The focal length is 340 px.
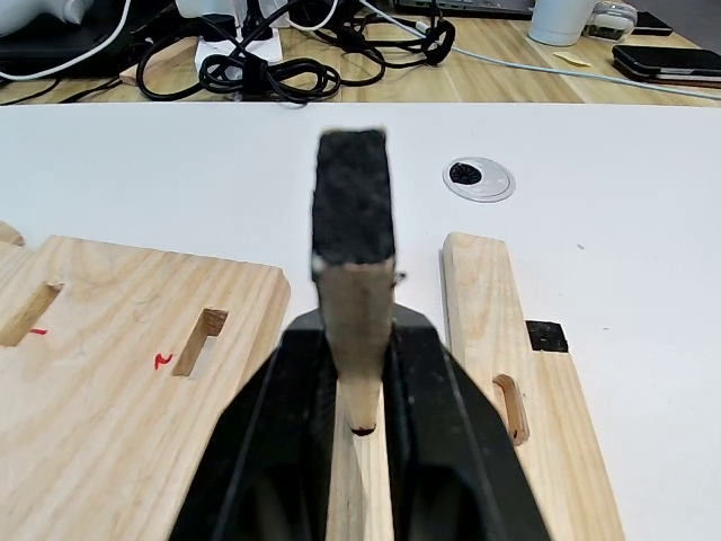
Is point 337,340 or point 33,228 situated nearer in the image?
point 337,340

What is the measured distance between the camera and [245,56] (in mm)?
339

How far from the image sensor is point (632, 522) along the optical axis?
14.5cm

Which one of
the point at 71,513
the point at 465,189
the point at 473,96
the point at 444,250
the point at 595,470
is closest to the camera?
the point at 71,513

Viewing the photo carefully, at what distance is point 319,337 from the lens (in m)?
0.075

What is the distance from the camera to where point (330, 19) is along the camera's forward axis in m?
0.476

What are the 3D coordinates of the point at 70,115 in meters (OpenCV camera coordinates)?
(-0.267, -0.162, 0.314)

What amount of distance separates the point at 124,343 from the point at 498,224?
24.1 cm

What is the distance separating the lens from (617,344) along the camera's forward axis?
0.643 feet

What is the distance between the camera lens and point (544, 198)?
0.270 m

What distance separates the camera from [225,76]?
1.128 ft

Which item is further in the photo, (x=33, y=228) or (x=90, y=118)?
(x=90, y=118)

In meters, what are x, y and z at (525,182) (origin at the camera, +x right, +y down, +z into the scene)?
(0.136, -0.089, 0.282)

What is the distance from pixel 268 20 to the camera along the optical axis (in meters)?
0.373

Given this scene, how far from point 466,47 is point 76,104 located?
18.46 inches

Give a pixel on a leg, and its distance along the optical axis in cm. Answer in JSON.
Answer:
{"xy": [484, 304], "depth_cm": 18.5}

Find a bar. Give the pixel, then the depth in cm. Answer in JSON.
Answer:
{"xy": [355, 304], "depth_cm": 5.8}

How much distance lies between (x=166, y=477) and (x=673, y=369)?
0.253 meters

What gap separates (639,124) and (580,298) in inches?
10.24
